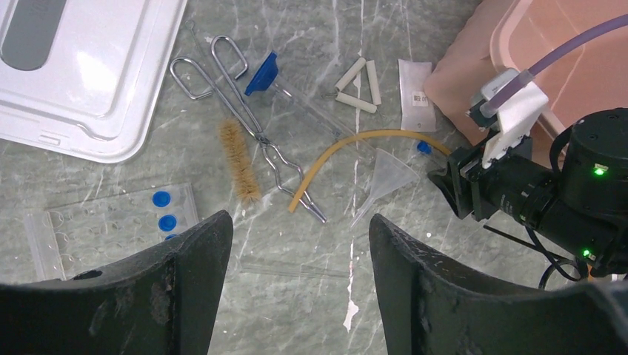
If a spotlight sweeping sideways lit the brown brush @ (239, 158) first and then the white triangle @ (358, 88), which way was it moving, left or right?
Right.
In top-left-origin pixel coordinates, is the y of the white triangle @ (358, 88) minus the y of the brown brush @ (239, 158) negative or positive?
Negative.
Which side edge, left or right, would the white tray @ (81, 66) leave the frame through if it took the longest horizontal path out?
Right.
